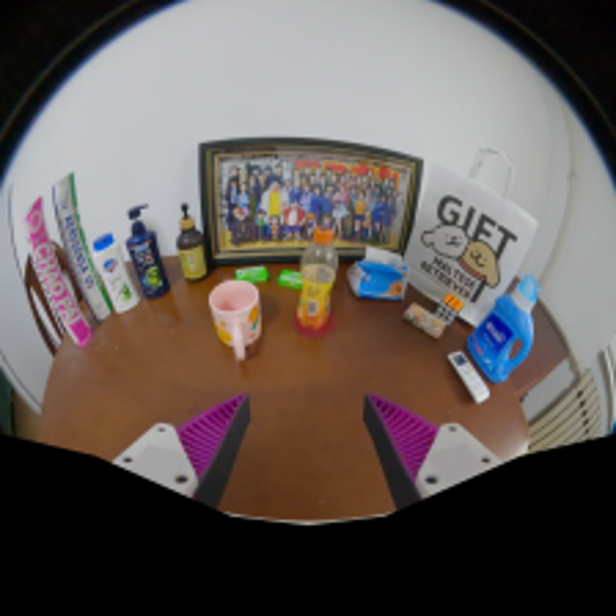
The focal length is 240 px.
Operator: How far does the camera sit from the brown wooden table at pixel (303, 386)? [millimetres]
Robot: 409
Operator: How far does the small blue container at pixel (380, 273) sit from the orange bottle at pixel (317, 290)? [millimetres]
Robot: 224
Operator: How far is the small blue container at pixel (380, 273) from where the picture was taken? [millimetres]
Robot: 574
Operator: Does the gap between the lens and the framed group photograph at pixel (306, 199) exceed 1000 millimetres? Write 1 for yes and 0 for no.
Robot: 0
Operator: If you measured from the camera, would point (127, 229) or the white bag at pixel (466, 237) be closer?
Robot: white bag at pixel (466, 237)
